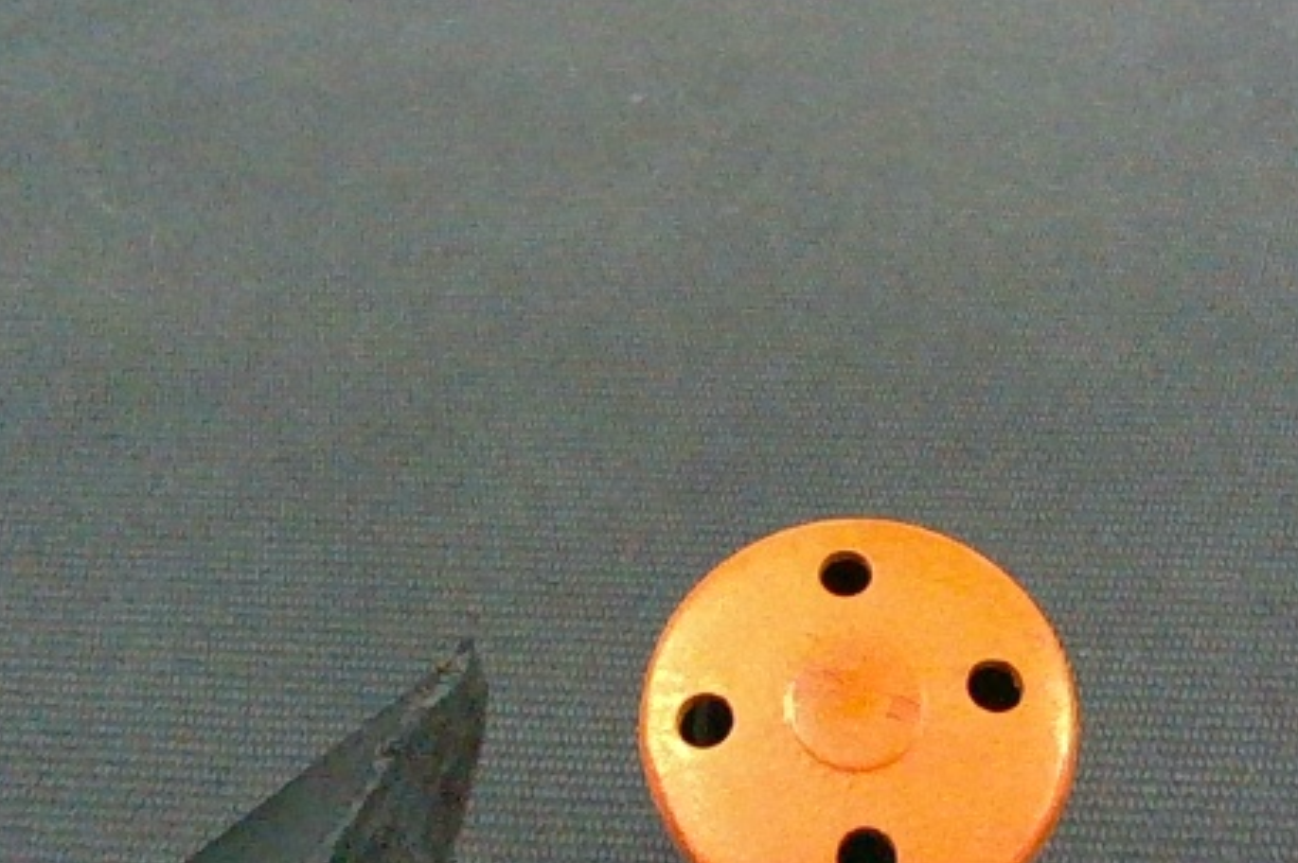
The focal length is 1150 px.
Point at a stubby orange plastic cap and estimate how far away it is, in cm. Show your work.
Position in the image: (856, 719)
Edges: (647, 687), (1035, 861)
Size in the image = √((1035 − 647)² + (861 − 687)²) = 425 px
Physical size ≈ 4.2 cm
Depth = focal length × physical size / size in the image = 1150 × 4.2 / 425 = 11.4 cm
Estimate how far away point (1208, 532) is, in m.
0.223
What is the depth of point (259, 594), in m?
0.221
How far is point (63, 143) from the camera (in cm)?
32.0
